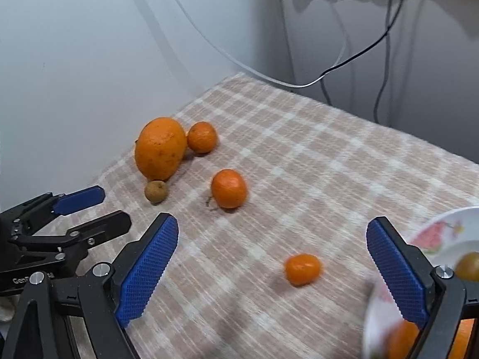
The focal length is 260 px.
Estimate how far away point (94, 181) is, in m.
0.31
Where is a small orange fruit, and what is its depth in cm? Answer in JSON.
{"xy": [228, 184], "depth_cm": 23.0}
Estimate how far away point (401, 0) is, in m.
0.29
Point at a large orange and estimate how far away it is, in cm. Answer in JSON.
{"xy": [161, 141], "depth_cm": 25.5}
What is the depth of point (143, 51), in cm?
31.5
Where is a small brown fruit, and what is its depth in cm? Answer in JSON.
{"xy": [157, 190], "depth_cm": 25.9}
